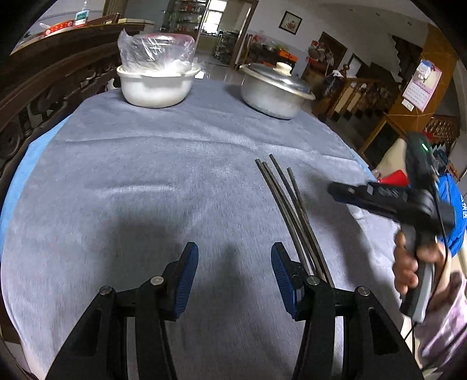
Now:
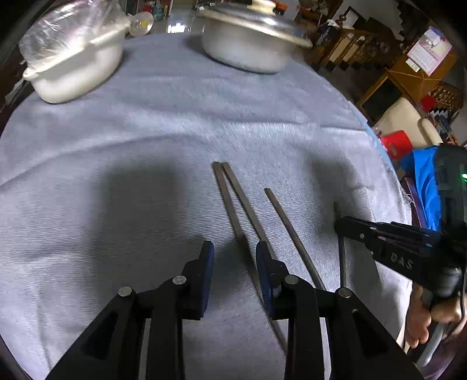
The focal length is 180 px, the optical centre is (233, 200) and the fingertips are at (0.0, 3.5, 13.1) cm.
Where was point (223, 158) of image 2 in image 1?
[263, 160]
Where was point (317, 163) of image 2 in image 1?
[317, 174]
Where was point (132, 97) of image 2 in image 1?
[203, 118]
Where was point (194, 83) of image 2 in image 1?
[240, 118]
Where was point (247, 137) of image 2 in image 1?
[275, 152]
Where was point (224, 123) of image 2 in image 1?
[261, 142]
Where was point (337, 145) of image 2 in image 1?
[331, 166]
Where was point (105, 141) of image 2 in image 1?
[191, 137]
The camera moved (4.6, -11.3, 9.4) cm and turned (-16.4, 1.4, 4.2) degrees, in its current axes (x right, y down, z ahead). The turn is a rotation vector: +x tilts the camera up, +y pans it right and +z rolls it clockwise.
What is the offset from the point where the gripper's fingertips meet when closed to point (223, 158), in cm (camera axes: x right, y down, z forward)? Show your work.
In image 1: (263, 160)
Lens distortion: small
With the camera's turn undone = (263, 160) rotated by (16.4, -1.4, -4.2) degrees = (256, 99)
Parallax in y = 99 − 158 = -59 px
Pixels from centre = 99 − 200 = -101 px
Depth = (focal length × move down − pixels from centre × move ahead) / parallax = (180 × (-11.3) − (-101) × 9.4) / (-59) = (-2034 − (-949.4)) / (-59) = -1084.6 / (-59) = 18.4 cm
Right of the camera = (x − centre x) × depth / focal length = (223 − 233) × 18.4 / 180 = -1.0 cm
Down from the camera = (y − centre y) × depth / focal length = (158 − 200) × 18.4 / 180 = -4.3 cm
From the fingertips = (right, down, depth) − fingertips = (-1.0, -4.3, 18.4) − (0.0, 3.5, 13.1) = (-1.0, -7.8, 5.3) cm
Between the fingers? no
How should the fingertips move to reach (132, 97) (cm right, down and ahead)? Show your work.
In image 1: (203, 118)
Lens distortion: too large to triangulate
Depth by eye ≈ 17.5 cm
Right of the camera ≈ -12.8 cm
Down from the camera ≈ -13.1 cm
From the fingertips = (right, down, depth) − fingertips = (-12.8, -13.1, 17.5) − (0.0, 3.5, 13.1) = (-12.8, -16.6, 4.4) cm
Between the fingers? no
